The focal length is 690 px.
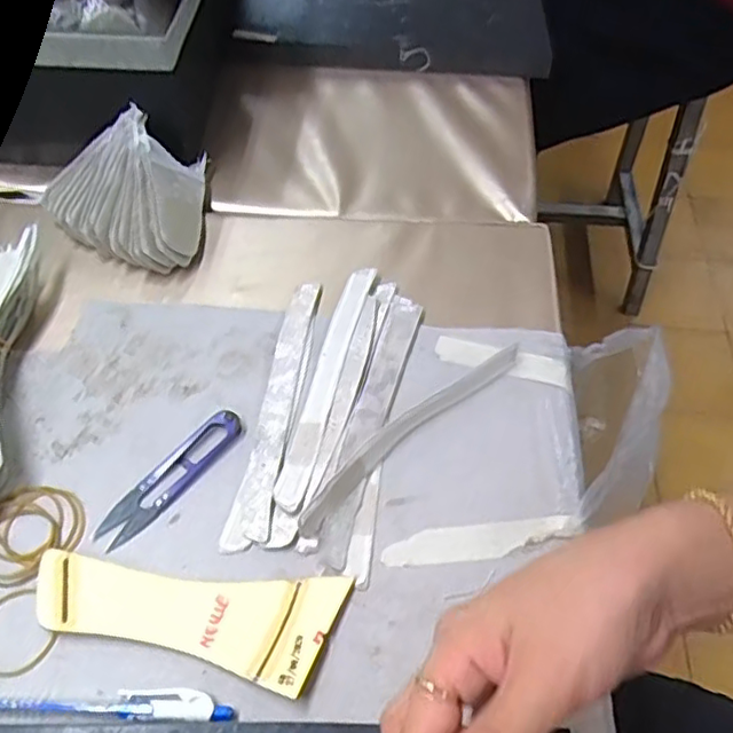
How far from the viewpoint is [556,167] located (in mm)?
1448

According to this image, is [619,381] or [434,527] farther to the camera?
[619,381]

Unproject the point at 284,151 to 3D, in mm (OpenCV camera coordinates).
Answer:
(-68, -179, 577)

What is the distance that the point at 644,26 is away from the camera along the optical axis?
85.1 cm

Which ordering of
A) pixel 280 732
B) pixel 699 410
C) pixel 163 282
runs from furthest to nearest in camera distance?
1. pixel 699 410
2. pixel 163 282
3. pixel 280 732

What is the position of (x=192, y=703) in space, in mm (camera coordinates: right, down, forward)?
(-84, 162, 334)

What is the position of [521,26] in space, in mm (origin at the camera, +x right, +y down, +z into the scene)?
(145, -317, 648)

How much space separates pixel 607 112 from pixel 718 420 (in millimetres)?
651

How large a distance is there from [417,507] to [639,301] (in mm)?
1121

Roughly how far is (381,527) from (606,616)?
0.552 ft

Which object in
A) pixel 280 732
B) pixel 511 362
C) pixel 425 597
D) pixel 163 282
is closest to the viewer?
pixel 280 732

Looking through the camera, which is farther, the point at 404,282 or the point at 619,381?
the point at 619,381

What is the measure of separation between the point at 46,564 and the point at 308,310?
219 mm

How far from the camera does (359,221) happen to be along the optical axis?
53.0 centimetres

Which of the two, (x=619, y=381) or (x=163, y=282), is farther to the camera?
(x=619, y=381)

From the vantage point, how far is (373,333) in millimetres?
458

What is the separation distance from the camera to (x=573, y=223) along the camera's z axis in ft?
4.71

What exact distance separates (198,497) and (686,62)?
2.849ft

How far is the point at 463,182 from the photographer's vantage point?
1.816 ft

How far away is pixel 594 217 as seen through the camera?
1422mm

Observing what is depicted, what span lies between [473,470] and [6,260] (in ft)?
1.08

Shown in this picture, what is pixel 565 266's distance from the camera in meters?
1.43

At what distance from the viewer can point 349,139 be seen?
580 mm
